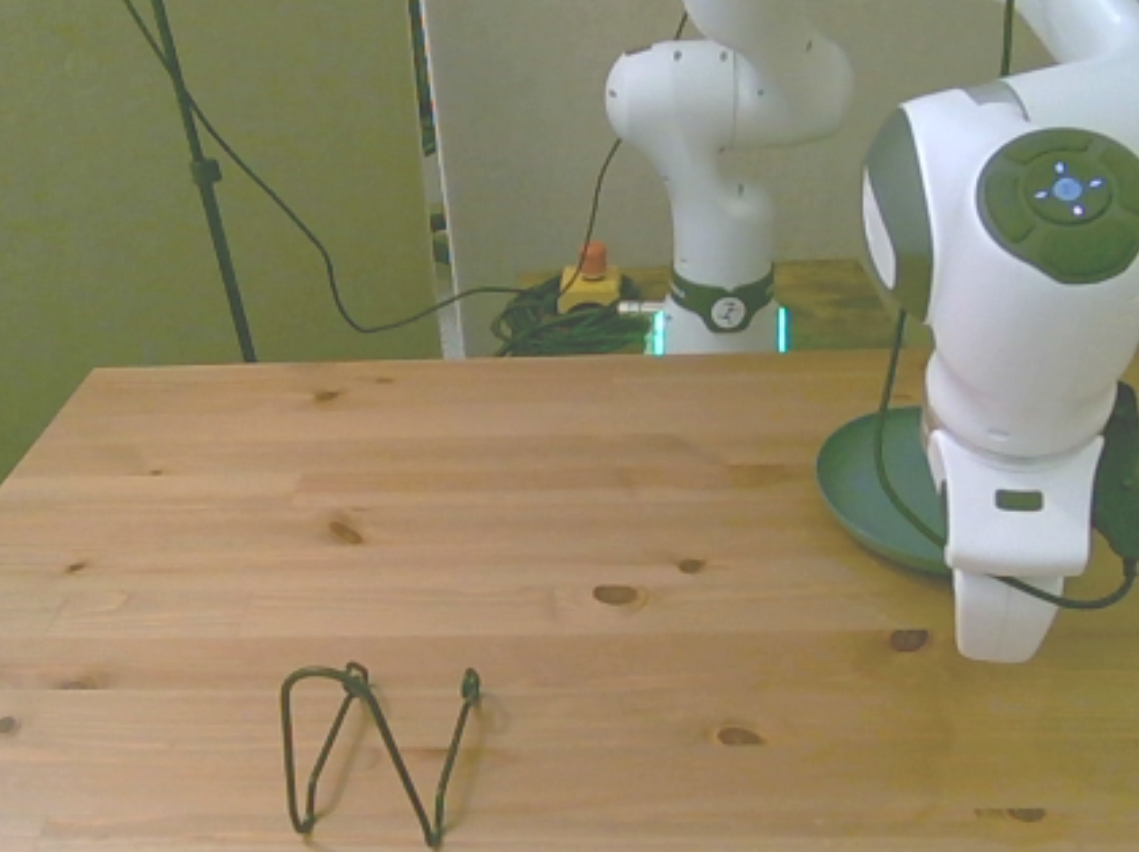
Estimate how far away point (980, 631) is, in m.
0.538
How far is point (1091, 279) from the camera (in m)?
0.409
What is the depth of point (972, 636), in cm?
54.3
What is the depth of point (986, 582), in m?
0.521
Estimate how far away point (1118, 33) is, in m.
0.522
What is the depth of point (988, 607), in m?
0.524
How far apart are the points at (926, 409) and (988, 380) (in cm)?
7.3
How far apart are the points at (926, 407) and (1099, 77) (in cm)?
17.0
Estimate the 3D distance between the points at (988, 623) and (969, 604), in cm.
1.6
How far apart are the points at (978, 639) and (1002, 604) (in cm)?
3.2
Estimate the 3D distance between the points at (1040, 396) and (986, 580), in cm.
10.8
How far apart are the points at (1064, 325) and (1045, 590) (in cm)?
15.3
